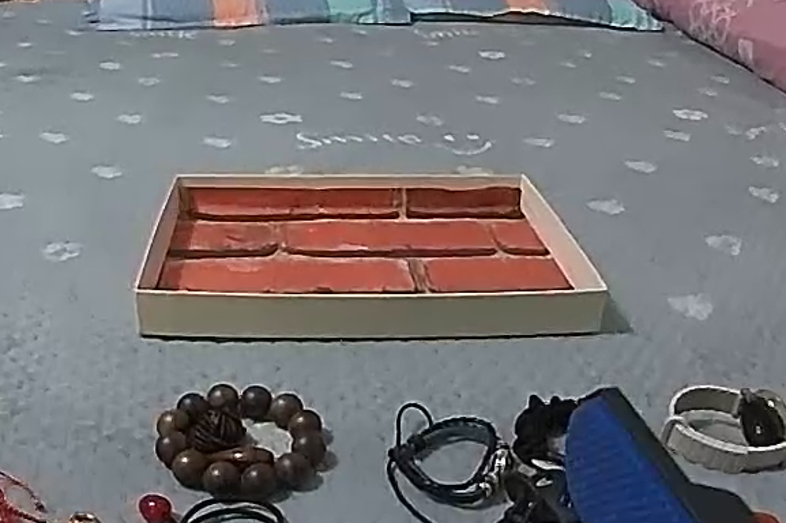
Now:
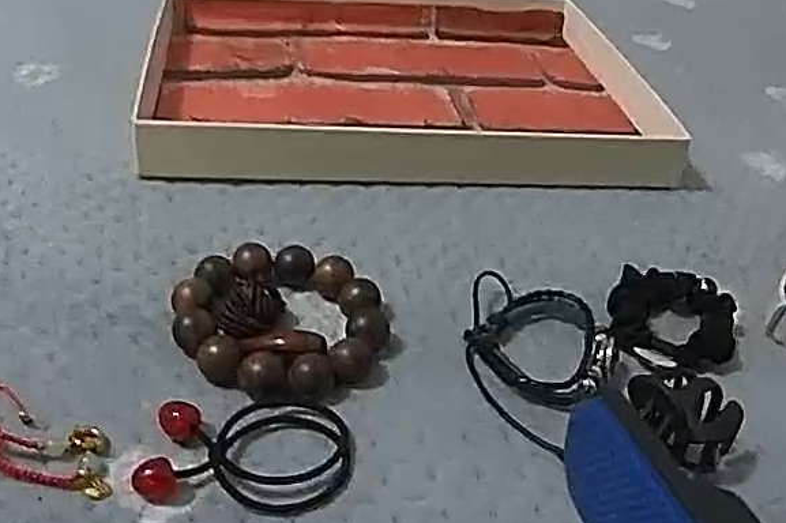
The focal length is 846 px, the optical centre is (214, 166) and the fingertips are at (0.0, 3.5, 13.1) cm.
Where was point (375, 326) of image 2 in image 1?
[314, 444]
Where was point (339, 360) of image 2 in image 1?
[282, 468]
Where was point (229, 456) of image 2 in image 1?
out of view
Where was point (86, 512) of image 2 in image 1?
out of view
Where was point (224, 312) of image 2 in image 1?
[196, 434]
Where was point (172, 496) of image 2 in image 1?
out of view
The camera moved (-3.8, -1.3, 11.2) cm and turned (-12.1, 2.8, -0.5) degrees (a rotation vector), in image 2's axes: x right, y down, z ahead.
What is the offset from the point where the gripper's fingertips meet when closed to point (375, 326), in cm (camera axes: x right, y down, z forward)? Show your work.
Match in image 1: (314, 444)
Lens distortion: small
With the camera's turn undone = (314, 444) rotated by (12.1, -2.8, 0.5) degrees = (267, 256)
Shift in x = 267 - 375 = -108 px
Pixels from centre = 267 - 214 = 53 px
Depth = (focal length · move right - pixels from centre · move ahead) / shift = (846 · (-3.8) - 53 · 11.2) / (-108) = (-3214.8 - 593.6) / (-108) = -3808.4 / (-108) = 35.3 cm
Right of the camera ≈ 6.9 cm
Down from the camera ≈ 6.8 cm
Offset = (right, down, depth) - fingertips = (6.9, 6.8, 35.3) - (0.0, 3.5, 13.1) = (6.9, 3.3, 22.2) cm
Is that point where the fingertips would close? no
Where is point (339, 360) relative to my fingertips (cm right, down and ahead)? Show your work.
Match in image 1: (282, 468)
Lens distortion: small
With the camera's turn undone = (282, 468) rotated by (12.1, -2.8, 0.5) degrees = (236, 278)
Shift in x = 236 - 339 = -103 px
Pixels from centre = 236 - 214 = 22 px
Depth = (focal length · move right - pixels from centre · move ahead) / shift = (846 · (-3.8) - 22 · 11.2) / (-103) = (-3214.8 - 246.4) / (-103) = -3461.2 / (-103) = 33.6 cm
Right of the camera ≈ 5.1 cm
Down from the camera ≈ 7.9 cm
Offset = (right, down, depth) - fingertips = (5.1, 7.9, 33.6) - (0.0, 3.5, 13.1) = (5.1, 4.4, 20.5) cm
Is that point where the fingertips would close? no
